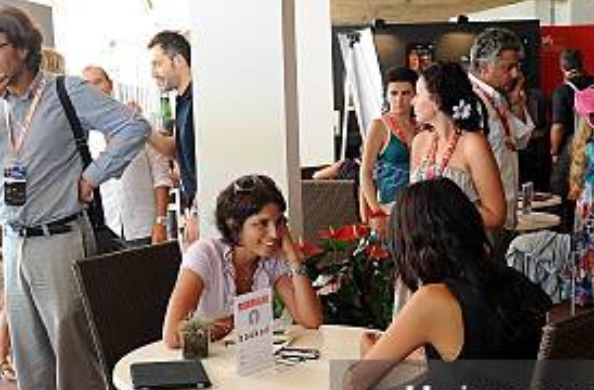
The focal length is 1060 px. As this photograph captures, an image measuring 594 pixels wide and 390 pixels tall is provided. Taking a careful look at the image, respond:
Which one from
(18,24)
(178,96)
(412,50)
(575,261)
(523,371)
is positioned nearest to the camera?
(523,371)

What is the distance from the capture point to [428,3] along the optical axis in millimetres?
18439

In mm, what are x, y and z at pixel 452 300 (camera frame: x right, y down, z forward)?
(339, 232, 2359)

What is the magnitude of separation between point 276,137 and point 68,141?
77 centimetres

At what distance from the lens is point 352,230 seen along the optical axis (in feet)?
11.7

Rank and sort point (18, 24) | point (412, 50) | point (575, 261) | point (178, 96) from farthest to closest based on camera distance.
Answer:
point (412, 50), point (575, 261), point (178, 96), point (18, 24)

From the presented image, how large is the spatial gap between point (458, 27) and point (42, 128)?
6.90 metres

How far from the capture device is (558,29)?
10.9m

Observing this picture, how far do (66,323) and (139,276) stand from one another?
34 cm

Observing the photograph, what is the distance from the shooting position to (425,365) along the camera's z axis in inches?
95.0

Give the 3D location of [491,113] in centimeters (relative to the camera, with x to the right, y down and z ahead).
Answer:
(76, -31, 429)

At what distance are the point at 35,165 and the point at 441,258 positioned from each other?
158cm

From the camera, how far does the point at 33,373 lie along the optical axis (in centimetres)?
359

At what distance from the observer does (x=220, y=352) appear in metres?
2.86

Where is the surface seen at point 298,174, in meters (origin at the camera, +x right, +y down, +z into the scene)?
(0.00, -0.08, 4.03)

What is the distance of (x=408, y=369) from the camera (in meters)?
2.47

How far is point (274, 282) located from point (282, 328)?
0.45ft

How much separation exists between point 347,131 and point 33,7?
7.97ft

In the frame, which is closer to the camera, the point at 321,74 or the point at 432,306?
the point at 432,306

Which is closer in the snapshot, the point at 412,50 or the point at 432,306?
the point at 432,306

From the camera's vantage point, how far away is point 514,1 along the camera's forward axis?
1892cm

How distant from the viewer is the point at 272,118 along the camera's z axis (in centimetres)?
386
